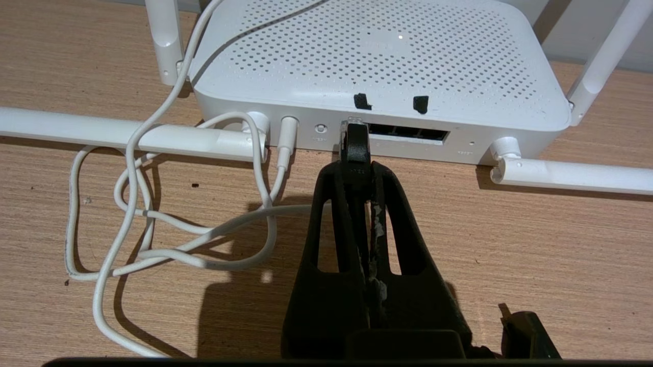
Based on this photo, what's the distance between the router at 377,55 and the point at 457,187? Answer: 8.6 cm
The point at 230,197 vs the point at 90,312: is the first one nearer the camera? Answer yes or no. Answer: no
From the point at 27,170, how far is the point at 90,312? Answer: 8.7 cm
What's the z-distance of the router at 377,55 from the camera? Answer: 18.1 cm
